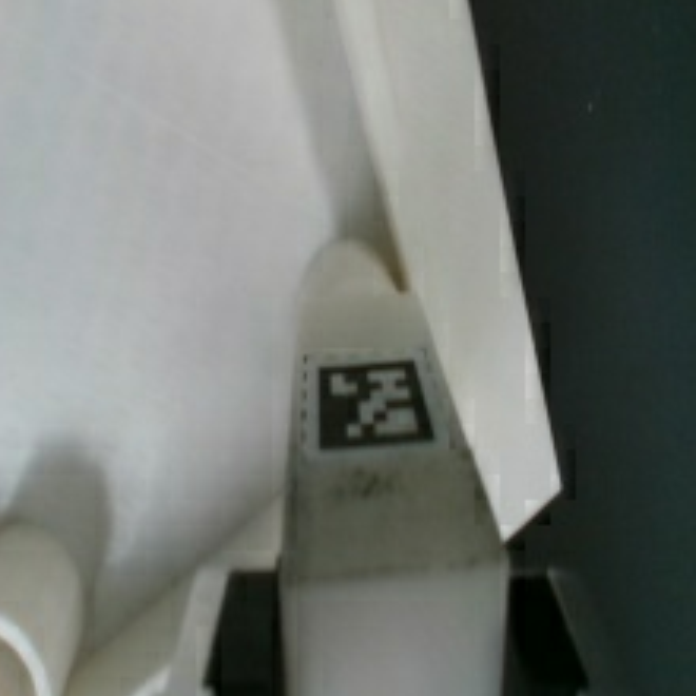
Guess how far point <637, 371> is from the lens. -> about 17.3 centimeters
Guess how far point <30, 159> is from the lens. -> about 13.8 centimeters
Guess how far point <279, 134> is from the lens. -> about 14.3 centimeters
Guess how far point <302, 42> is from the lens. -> about 13.9 centimeters
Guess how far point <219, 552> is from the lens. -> about 16.4 centimeters
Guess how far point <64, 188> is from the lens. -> about 14.0 centimeters
